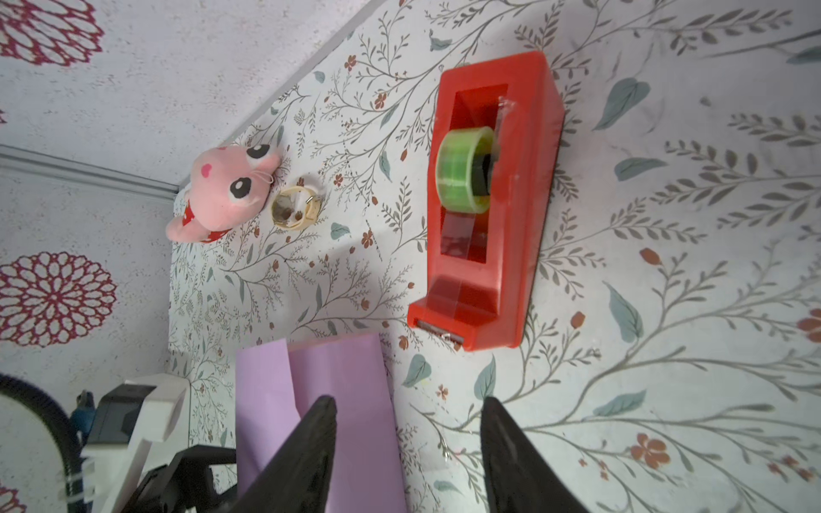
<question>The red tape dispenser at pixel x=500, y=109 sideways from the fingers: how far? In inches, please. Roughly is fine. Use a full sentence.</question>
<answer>In the left-right direction, the red tape dispenser at pixel x=500, y=109 is displaced from the claw by 2 inches to the right.</answer>
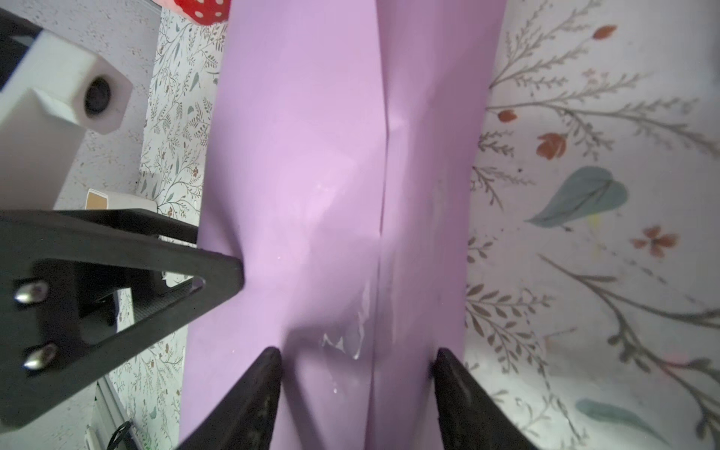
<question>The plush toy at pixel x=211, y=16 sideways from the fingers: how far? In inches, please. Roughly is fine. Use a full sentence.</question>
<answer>In the left-right direction, the plush toy at pixel x=211, y=16 is displaced from the claw by 7 inches to the left.</answer>
